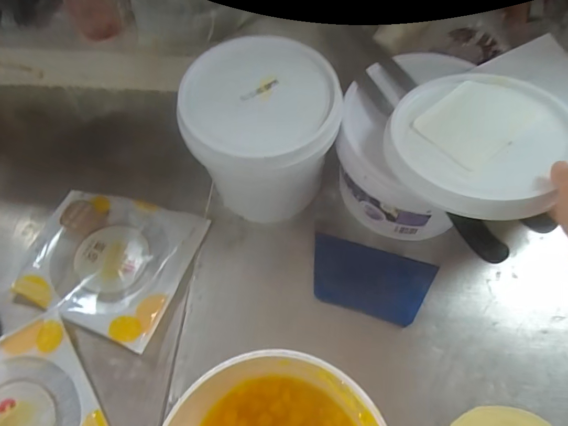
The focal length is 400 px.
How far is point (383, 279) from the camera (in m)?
0.572
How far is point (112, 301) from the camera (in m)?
0.571
